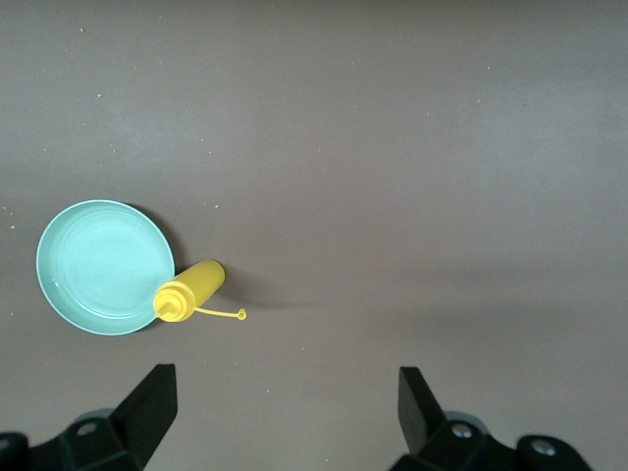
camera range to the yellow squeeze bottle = 411 mm
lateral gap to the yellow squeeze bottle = left by 135 mm
